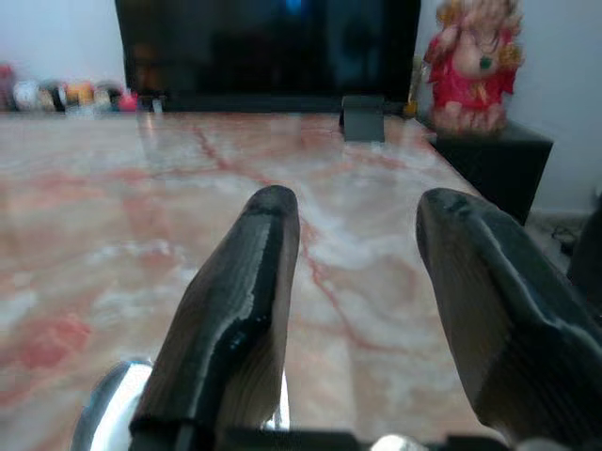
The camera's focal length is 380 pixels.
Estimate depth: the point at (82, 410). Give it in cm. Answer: Approximately 18.3 cm.
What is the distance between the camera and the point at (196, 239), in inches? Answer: Approximately 12.8 in.
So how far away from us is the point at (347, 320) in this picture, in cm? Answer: Approximately 24.1 cm.
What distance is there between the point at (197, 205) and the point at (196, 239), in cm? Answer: Approximately 6.9 cm.
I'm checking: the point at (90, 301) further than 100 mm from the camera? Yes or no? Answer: Yes.
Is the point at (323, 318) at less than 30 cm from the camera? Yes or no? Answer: Yes.
